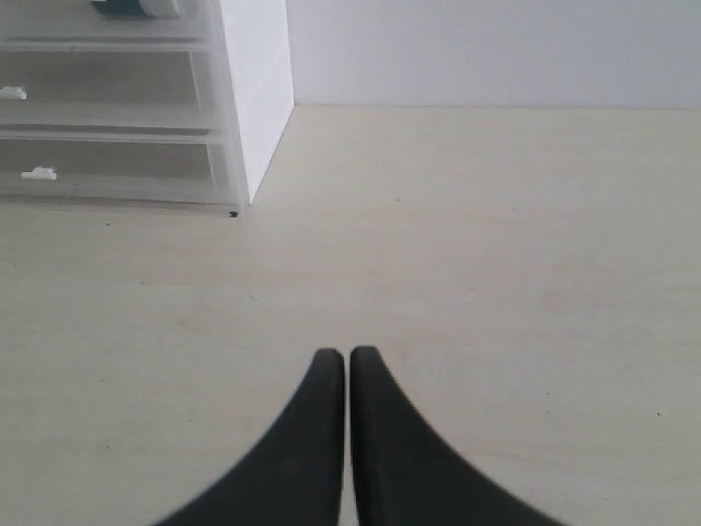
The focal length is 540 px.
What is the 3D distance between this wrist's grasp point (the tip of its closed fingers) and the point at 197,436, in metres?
0.212

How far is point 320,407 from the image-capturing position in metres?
0.089

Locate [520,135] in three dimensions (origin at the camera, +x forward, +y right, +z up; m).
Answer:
(0.597, 0.189, 0.115)

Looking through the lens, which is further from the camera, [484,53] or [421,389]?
[484,53]

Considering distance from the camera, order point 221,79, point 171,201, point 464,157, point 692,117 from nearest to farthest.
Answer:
point 221,79
point 171,201
point 464,157
point 692,117

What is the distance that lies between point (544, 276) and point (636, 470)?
0.506ft

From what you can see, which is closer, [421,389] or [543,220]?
[421,389]

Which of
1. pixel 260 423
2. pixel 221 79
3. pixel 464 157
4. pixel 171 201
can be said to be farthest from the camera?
pixel 464 157

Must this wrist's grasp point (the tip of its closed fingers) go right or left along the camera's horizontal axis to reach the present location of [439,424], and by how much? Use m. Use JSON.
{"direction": "right", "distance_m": 0.051}

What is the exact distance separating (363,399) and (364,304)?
0.958ft

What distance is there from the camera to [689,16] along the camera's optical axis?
57.5 cm

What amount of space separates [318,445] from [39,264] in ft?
1.399

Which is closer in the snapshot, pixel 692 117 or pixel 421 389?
pixel 421 389

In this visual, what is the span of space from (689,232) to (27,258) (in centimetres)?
53.5

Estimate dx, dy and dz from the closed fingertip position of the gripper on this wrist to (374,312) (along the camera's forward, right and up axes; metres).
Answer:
(0.256, 0.018, -0.019)

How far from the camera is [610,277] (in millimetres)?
400

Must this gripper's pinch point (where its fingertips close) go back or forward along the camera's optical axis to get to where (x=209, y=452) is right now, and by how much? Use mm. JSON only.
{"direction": "forward", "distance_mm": 172}

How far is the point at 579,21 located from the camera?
587 millimetres

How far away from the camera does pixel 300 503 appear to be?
6.2cm

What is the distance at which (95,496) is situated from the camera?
27.4 cm

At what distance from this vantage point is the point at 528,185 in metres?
0.510

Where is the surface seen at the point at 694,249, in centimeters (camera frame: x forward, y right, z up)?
(42.6, 27.0, -0.7)

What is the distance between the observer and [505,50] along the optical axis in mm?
613

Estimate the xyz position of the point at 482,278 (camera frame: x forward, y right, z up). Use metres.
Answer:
(0.402, 0.099, -0.029)

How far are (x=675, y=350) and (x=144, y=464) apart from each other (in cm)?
32.2

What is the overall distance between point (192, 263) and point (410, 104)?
360 millimetres

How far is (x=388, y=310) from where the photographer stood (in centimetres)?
37.8
